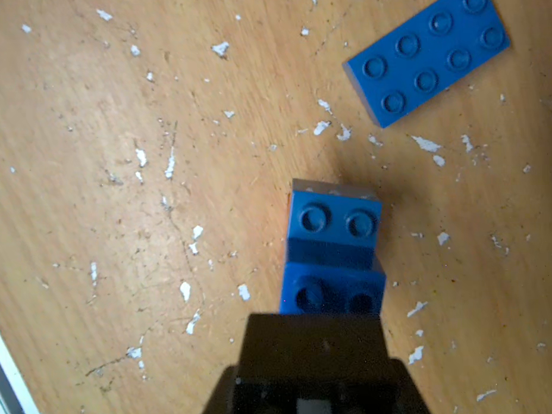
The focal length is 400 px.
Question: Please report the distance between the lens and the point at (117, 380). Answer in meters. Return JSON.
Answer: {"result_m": 0.224}

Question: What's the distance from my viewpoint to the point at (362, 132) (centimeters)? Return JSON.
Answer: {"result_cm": 18.5}

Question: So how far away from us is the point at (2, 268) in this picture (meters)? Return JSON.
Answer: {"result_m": 0.208}

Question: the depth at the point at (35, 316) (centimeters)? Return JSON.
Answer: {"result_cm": 21.5}

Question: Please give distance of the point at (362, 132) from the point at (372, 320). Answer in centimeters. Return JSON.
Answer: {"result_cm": 11.1}

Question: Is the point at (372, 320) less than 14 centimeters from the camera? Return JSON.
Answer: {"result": true}

